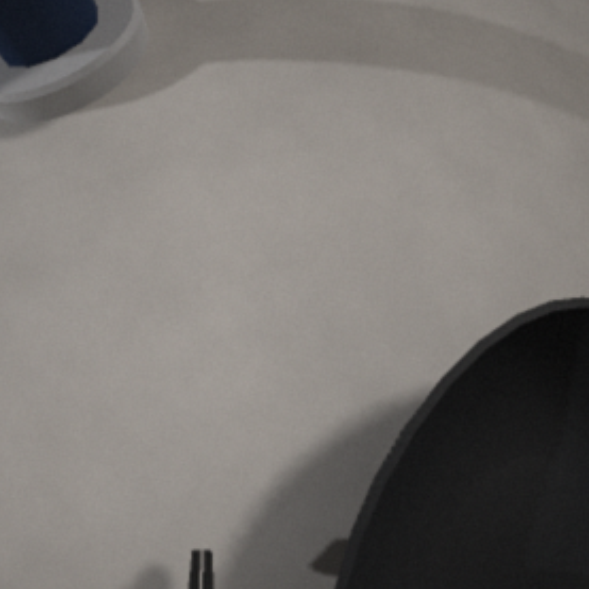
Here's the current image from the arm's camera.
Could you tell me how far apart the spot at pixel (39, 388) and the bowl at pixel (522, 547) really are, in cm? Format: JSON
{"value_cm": 19.9}

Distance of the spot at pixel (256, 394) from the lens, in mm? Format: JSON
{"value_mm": 139}

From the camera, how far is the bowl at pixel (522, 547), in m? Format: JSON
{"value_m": 0.132}

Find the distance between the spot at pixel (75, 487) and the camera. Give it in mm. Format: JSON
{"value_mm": 123}

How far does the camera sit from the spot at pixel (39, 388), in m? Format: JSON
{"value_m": 0.130}

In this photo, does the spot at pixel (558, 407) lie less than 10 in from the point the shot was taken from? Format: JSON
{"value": true}

